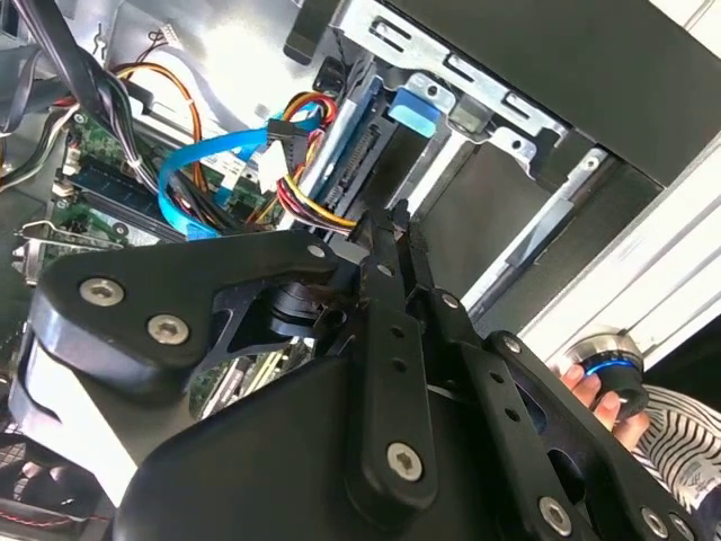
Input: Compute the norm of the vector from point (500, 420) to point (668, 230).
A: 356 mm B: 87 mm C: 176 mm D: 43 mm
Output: A
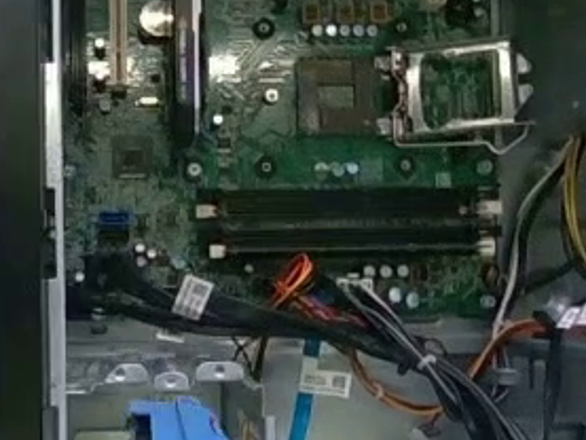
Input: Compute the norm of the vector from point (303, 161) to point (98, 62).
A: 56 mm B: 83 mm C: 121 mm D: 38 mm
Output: C
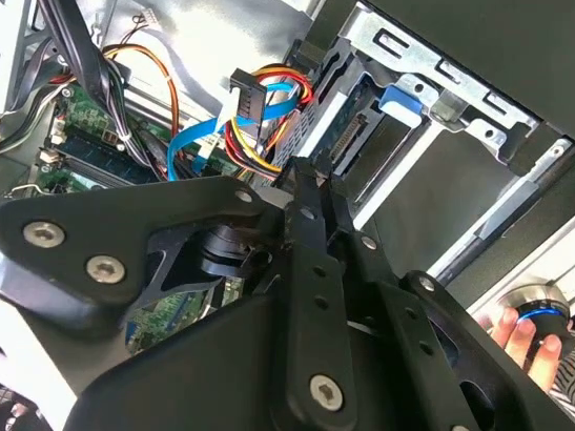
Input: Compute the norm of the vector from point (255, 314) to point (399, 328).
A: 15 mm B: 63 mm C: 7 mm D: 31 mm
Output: D
